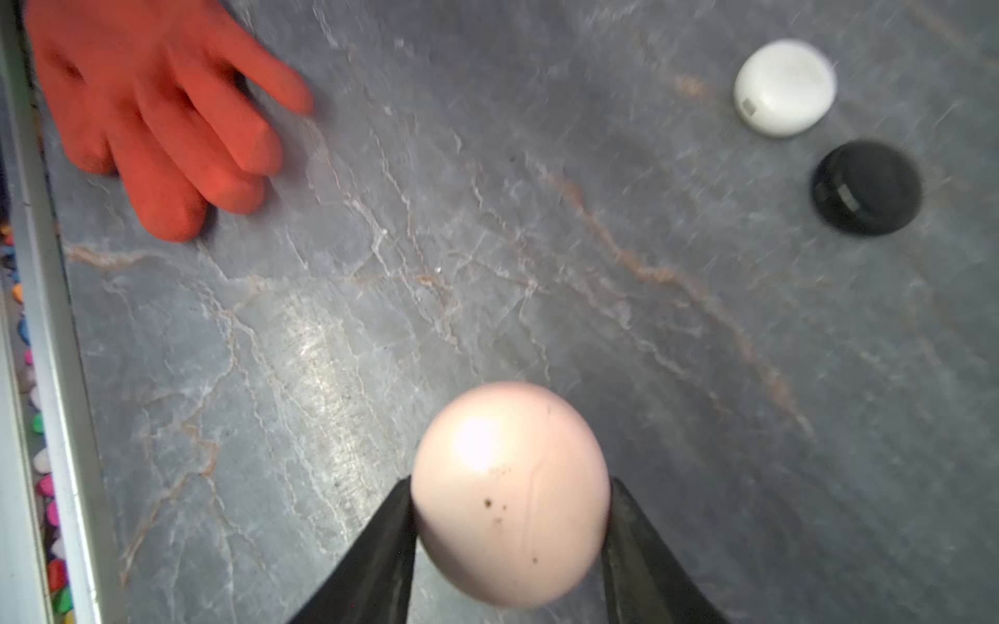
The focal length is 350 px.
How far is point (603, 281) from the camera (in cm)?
17.9
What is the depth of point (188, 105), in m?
0.17
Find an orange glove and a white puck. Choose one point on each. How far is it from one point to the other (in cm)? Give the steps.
Orange glove: pixel (137, 63), depth ≈ 16.9 cm
White puck: pixel (785, 81), depth ≈ 18.8 cm
Difference across the image ≈ 32.9 cm
Depth difference = 18.8 − 16.9 = 1.9 cm
Straight-line distance = √(difference across the image² + depth difference²) = √(32.9² + 1.9²) = 33.0 cm
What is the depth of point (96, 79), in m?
0.17
